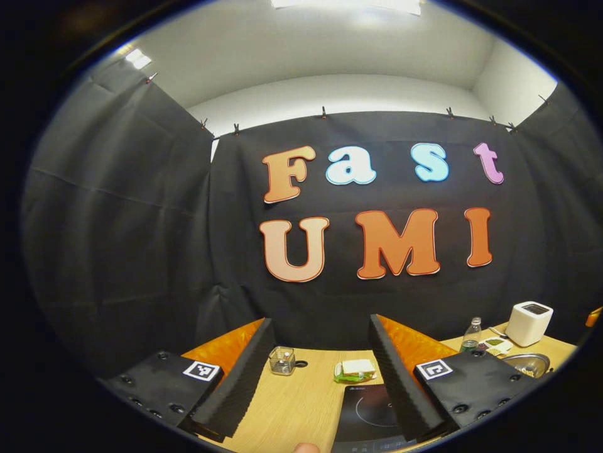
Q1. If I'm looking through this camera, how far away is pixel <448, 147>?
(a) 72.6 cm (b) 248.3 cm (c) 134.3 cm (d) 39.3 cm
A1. a

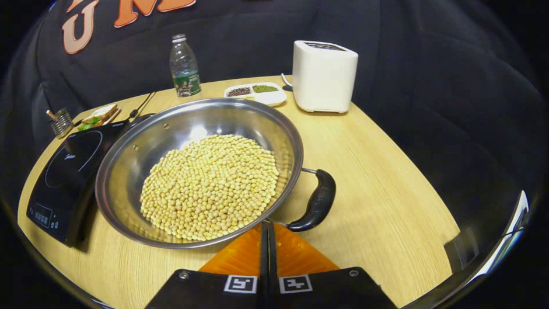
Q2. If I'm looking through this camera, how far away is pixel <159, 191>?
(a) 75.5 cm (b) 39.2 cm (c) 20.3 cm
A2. c

